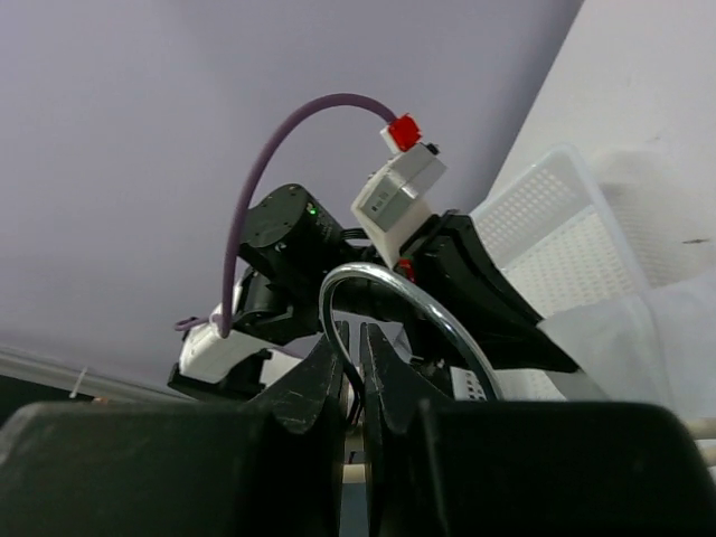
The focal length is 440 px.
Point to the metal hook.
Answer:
(439, 317)

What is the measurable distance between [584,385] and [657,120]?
0.486 m

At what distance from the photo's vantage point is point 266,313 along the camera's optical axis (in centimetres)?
36.6

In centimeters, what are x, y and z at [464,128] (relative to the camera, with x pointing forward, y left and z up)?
(86.2, -21.4, 27.2)

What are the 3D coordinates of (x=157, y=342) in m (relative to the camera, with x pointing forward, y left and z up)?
(0.761, 0.345, -0.132)

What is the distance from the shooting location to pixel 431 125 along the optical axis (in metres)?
0.836

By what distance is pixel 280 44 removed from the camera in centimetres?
70.6

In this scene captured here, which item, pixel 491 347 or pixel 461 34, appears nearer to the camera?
pixel 491 347

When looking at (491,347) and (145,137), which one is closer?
(491,347)

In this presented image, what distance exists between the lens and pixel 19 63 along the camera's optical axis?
60.0 centimetres

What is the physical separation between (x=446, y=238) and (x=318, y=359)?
19.5cm

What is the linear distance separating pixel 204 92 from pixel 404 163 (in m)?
0.552

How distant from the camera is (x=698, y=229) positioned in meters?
0.489

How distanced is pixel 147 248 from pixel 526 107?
775mm

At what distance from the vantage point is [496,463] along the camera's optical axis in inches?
1.19

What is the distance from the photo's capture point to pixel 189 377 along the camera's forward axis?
54.0 cm

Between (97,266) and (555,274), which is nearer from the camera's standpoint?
(555,274)

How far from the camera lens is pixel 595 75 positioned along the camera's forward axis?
0.718 meters
